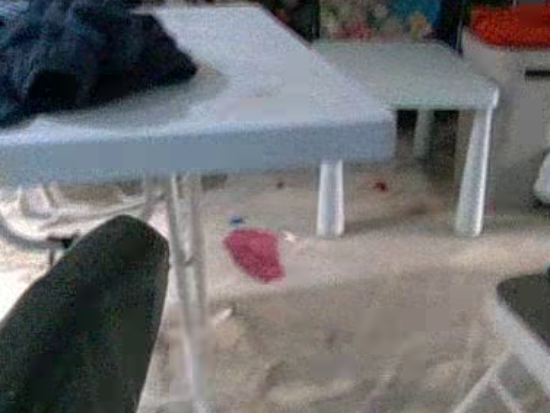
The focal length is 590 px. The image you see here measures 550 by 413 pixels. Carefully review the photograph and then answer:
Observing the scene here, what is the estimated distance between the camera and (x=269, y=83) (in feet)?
2.190

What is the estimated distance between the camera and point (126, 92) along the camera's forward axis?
60.5 centimetres

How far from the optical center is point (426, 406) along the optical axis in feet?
3.692

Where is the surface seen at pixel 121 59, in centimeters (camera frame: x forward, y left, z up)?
(59.5, 14.9, 14.3)

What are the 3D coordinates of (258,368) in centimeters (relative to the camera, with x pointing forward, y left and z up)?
(124.3, 3.4, -34.3)

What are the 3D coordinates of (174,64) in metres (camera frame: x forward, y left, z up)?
(0.652, 0.108, 0.151)

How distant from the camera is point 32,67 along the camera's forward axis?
0.550 meters

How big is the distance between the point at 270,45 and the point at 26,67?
0.378 m

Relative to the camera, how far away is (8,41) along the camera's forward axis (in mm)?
598

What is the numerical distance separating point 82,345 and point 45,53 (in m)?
0.544

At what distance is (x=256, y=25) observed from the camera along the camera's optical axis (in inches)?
37.84

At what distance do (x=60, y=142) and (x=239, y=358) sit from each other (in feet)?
2.865

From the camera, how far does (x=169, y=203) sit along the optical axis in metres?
1.013

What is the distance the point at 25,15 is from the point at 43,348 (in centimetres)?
64.5

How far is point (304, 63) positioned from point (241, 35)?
0.178m

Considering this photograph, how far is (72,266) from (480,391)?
100.3cm

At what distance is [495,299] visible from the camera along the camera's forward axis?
0.832 m

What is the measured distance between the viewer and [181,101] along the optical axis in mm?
596
